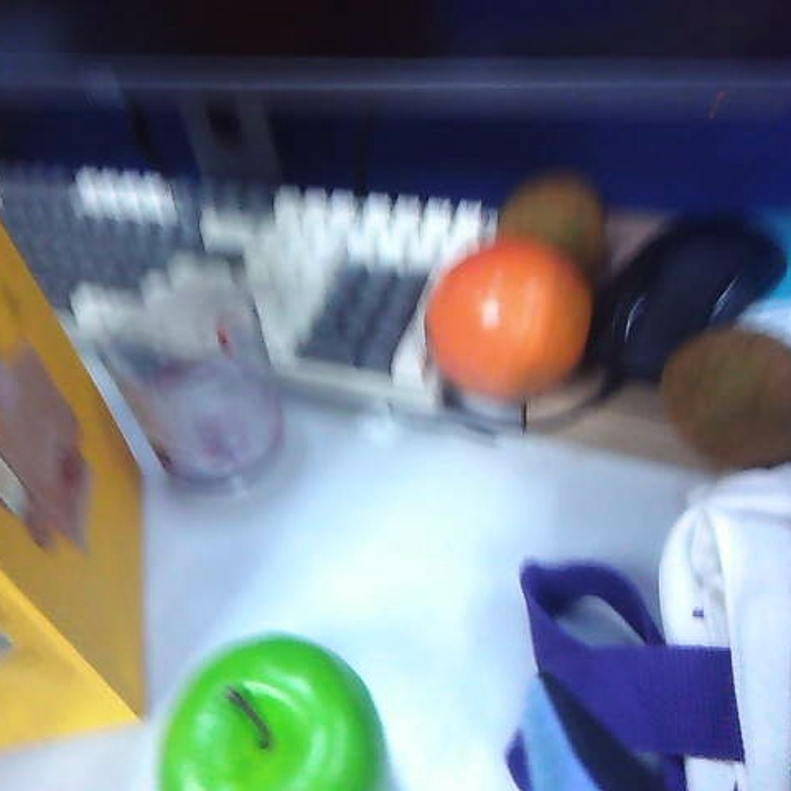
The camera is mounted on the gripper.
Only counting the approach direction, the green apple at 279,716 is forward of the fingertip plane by 0.09 m.
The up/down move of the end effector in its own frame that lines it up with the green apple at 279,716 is 0.14 m down.
